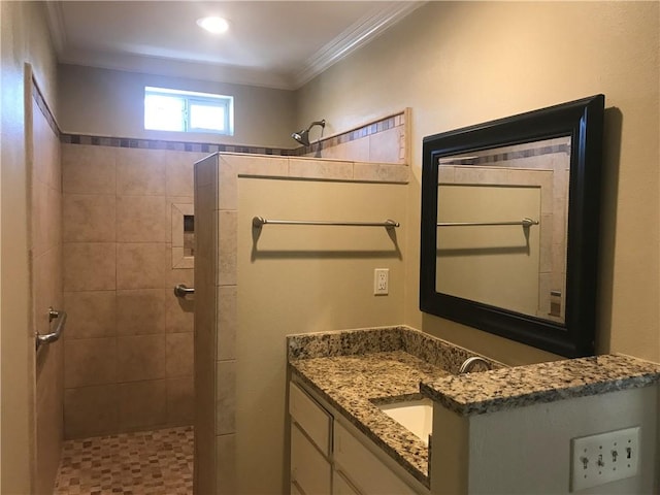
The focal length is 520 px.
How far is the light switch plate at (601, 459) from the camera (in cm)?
118.6
